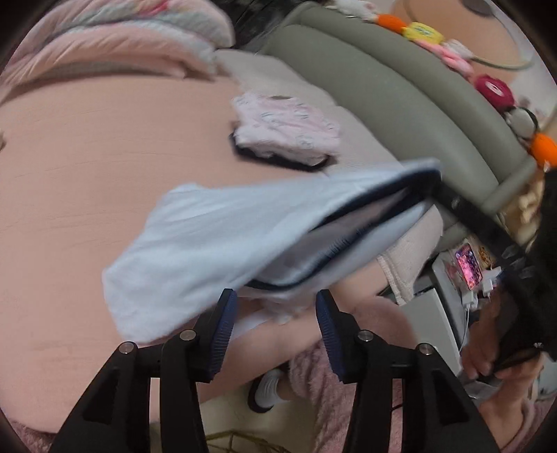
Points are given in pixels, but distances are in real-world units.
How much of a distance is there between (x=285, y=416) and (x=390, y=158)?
0.952 metres

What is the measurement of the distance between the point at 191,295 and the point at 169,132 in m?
0.363

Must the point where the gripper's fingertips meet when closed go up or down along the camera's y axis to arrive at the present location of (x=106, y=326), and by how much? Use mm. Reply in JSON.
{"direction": "down", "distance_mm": 57}

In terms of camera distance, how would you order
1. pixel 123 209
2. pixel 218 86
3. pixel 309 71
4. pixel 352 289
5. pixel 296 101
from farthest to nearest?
pixel 309 71 → pixel 218 86 → pixel 296 101 → pixel 352 289 → pixel 123 209

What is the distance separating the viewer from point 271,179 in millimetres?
411

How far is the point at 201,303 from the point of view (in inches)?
5.88

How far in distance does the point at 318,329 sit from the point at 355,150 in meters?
0.502

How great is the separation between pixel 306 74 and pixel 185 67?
66.4 cm

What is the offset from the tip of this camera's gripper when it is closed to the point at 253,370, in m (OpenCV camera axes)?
(-0.025, 0.117, 0.082)

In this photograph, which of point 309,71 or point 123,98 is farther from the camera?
point 309,71

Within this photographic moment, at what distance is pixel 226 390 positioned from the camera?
0.614ft

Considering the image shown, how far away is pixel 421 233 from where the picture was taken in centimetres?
44.3

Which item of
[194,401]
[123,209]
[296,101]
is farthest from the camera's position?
[296,101]

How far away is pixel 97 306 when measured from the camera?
161 mm

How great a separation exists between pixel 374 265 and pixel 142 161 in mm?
475

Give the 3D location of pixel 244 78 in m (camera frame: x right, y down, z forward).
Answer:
(-0.122, -0.631, 0.673)

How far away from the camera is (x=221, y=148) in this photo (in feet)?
1.305

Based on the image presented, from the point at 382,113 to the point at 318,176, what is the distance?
502mm

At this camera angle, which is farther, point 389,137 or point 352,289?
point 389,137

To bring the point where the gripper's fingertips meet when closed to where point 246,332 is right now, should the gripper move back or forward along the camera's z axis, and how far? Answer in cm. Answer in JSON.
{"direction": "forward", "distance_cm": 10.4}

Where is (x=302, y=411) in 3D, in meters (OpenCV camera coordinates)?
(0.097, 0.614, 0.573)

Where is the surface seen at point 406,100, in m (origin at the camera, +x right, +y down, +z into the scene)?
(0.506, -0.530, 0.588)

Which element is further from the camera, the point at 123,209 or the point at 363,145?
the point at 363,145

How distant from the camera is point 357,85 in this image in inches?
27.76

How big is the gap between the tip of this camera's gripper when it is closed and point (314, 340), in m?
0.181

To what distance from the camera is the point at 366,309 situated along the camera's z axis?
0.300 m

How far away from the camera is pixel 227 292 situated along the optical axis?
0.111m
